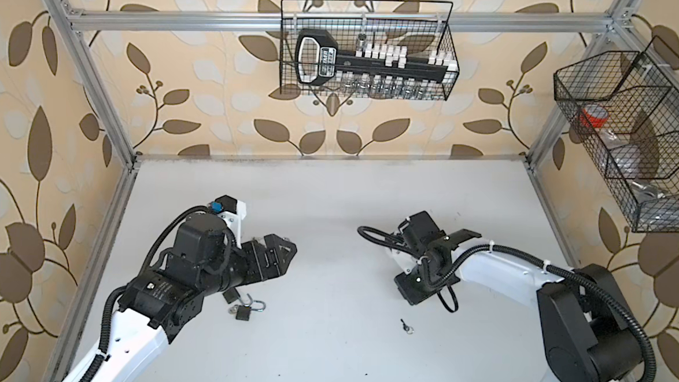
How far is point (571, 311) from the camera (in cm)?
48.2
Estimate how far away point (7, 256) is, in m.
0.79
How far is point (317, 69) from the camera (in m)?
0.88
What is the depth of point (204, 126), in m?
1.19
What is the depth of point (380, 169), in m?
1.21
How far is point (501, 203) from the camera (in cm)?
114.2
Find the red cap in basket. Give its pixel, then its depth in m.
(591, 113), 0.891 m
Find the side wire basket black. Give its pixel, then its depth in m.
(674, 158), 0.743 m
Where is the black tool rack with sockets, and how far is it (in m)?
(378, 69), 0.845 m
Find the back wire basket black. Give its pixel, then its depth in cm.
(331, 49), 84.0 cm
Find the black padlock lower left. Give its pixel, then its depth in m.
(243, 313), 0.925 m
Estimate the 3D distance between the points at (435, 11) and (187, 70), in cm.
59.7
